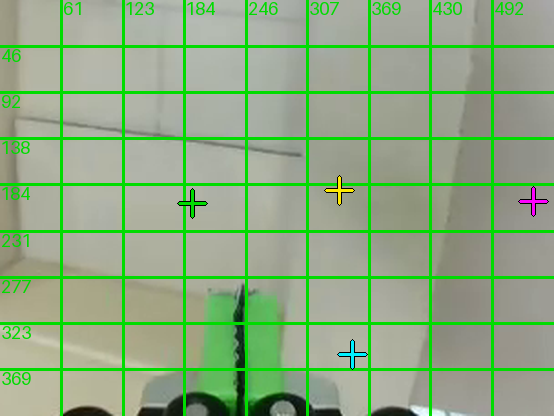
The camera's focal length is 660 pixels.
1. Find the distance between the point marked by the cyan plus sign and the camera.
36.9 centimetres
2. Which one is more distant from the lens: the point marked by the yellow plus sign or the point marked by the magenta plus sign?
the point marked by the magenta plus sign
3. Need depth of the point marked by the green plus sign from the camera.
49.8 centimetres
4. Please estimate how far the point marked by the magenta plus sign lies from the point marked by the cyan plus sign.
16.3 centimetres
